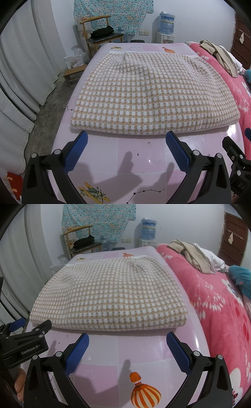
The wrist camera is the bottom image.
For this image, determine the depth of the surface at (81, 323).
a: 0.264 meters
b: 0.129 meters
c: 0.184 meters
Answer: c
For this image, determine the depth of the surface at (50, 303).
a: 0.224 meters
b: 0.375 meters
Answer: a
For this image, determine the depth of the surface at (114, 292).
a: 0.208 meters
b: 0.403 meters
c: 1.520 meters
d: 0.783 meters
Answer: a
For this image, determine the depth of the surface at (62, 245).
a: 2.459 meters
b: 1.198 meters
Answer: b
For this image, determine the depth of the surface at (101, 263).
a: 0.558 meters
b: 0.999 meters
c: 1.786 meters
d: 0.312 meters
Answer: d
